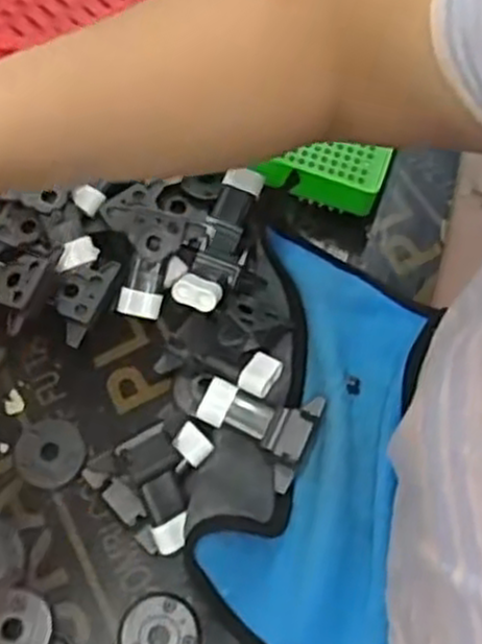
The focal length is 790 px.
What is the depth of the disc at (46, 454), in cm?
44.6
